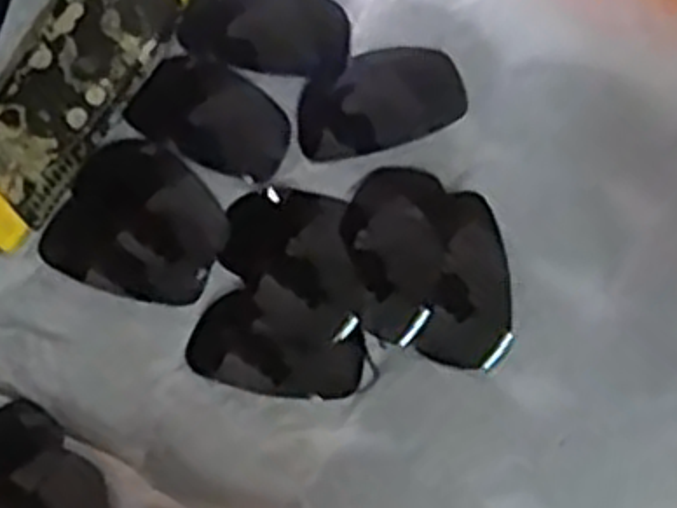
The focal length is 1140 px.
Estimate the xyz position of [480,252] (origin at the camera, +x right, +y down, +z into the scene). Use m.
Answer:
(0.048, -0.001, 0.391)

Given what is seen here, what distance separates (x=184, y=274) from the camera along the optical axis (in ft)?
1.286

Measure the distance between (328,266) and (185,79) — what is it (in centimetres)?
9.0

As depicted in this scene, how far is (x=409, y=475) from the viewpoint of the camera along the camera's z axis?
14.10 inches

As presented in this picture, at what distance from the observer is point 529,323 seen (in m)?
0.368

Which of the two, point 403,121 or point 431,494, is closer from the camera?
point 431,494

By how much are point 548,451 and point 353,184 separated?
104 millimetres

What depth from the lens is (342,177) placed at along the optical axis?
1.236ft

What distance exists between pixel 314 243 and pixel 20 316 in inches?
4.00

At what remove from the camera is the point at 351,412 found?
1.192 ft

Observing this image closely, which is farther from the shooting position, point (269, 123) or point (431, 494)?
point (269, 123)

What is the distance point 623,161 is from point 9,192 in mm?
198

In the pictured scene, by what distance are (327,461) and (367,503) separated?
18mm

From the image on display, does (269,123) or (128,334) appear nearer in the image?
(128,334)

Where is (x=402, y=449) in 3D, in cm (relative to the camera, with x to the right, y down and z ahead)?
(2.0, 6.1, 36.0)

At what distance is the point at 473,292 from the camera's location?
0.389 metres

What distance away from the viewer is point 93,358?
36.6 cm

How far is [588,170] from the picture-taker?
1.238ft

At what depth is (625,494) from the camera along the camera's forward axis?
1.154 feet

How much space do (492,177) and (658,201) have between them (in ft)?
0.174

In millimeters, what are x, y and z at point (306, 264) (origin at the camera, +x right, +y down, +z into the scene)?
(-11, 4, 390)
